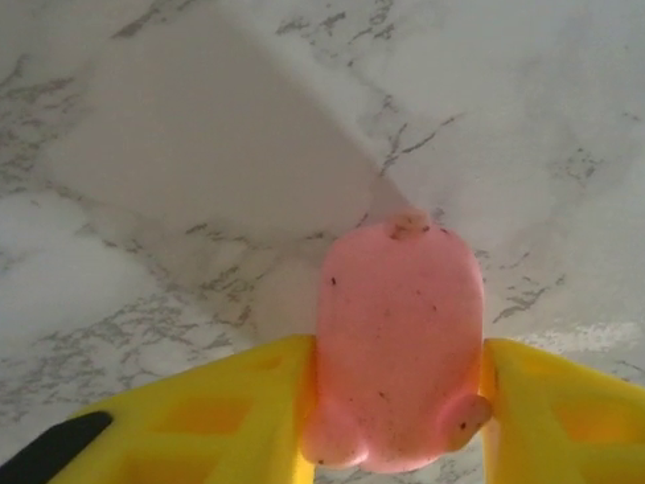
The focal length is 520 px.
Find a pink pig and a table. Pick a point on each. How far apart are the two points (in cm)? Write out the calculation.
Pink pig: at (401, 332), depth ≈ 8.0 cm
Table: at (609, 48), depth ≈ 10.1 cm
Offset across the image ≈ 6.5 cm
Depth offset = 10.1 − 8.0 = 2.1 cm
Straight-line distance = √(offset across the image² + depth offset²) = √(6.5² + 2.1²) = 6.8 cm
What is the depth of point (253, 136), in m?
0.096
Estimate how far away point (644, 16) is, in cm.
10.1
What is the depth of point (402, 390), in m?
0.081
